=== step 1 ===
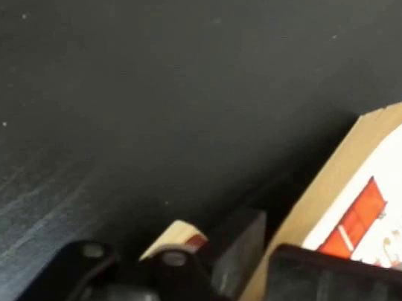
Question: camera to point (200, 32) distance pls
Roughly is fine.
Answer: around 8 inches

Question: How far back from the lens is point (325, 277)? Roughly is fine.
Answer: around 5 inches

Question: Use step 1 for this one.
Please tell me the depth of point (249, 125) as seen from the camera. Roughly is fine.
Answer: around 9 inches

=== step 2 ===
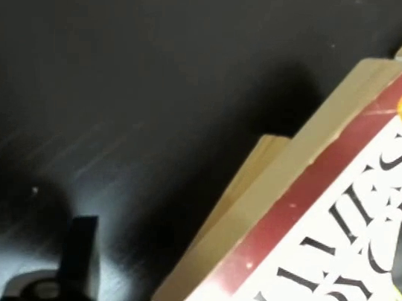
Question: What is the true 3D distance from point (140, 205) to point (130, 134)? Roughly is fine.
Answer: around 1 inch

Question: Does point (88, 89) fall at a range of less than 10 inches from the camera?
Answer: yes

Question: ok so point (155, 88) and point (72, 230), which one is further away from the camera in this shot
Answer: point (155, 88)

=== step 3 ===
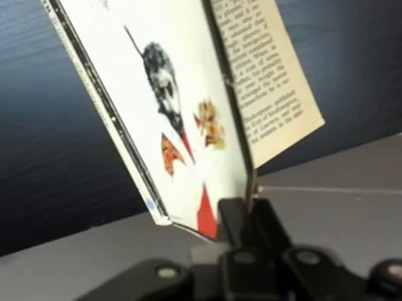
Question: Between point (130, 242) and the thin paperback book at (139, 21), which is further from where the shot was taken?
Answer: point (130, 242)

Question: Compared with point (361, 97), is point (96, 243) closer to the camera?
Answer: no

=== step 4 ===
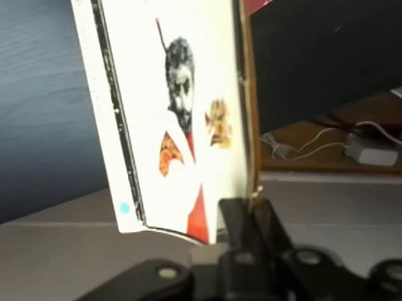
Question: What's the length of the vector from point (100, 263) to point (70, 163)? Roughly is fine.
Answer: around 12 inches

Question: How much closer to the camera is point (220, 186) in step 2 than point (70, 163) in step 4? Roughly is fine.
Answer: 11 inches

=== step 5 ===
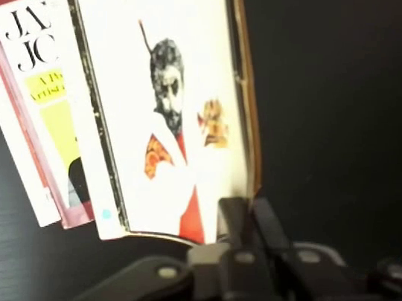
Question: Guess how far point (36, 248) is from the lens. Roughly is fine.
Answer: around 17 inches

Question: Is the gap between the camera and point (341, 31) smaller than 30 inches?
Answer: yes

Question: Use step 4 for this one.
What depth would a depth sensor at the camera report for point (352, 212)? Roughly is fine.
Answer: around 41 inches

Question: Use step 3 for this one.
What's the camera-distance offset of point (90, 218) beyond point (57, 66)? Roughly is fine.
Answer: around 3 inches

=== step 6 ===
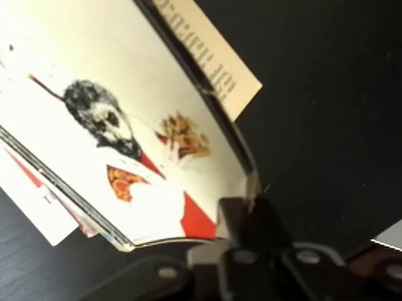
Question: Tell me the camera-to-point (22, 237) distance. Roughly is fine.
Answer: around 11 inches

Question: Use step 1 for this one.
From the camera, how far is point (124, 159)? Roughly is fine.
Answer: around 8 inches

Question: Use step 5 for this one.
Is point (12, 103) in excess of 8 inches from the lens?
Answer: yes

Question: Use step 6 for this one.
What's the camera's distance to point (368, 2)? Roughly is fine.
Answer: around 15 inches

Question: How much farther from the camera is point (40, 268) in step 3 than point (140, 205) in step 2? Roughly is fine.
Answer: 16 inches

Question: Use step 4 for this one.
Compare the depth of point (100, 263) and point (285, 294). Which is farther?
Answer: point (100, 263)

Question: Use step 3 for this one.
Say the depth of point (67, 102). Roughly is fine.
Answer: around 14 inches

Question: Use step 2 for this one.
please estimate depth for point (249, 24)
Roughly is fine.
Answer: around 7 inches

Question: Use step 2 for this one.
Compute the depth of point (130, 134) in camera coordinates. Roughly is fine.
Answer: around 7 inches

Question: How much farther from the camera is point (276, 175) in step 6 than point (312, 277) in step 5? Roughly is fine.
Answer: 9 inches

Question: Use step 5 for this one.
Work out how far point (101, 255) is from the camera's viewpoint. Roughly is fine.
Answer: around 18 inches

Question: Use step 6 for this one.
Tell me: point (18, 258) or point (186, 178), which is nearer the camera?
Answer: point (186, 178)

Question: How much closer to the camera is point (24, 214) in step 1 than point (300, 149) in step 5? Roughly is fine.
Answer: 13 inches

